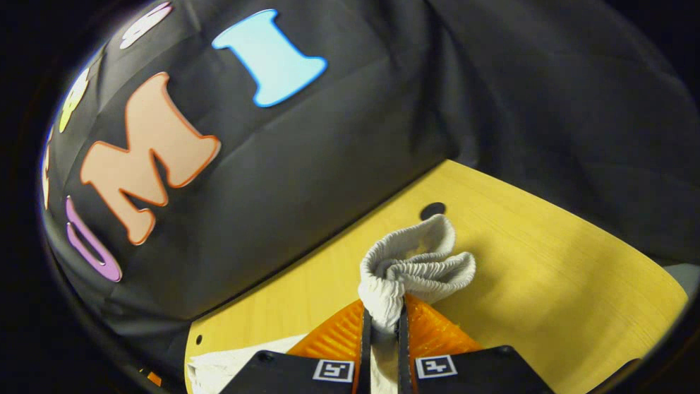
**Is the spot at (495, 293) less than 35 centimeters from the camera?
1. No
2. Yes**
2

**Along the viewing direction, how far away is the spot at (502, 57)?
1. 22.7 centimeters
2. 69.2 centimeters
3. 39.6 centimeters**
3

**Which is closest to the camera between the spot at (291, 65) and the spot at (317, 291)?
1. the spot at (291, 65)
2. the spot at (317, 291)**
2

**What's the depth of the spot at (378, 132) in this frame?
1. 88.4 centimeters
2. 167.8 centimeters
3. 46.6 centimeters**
3

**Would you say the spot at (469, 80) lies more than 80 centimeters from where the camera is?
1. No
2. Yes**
1

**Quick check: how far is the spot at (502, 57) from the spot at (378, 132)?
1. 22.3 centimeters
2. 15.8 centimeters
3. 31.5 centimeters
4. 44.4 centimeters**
4

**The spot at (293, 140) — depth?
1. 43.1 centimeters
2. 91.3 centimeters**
1

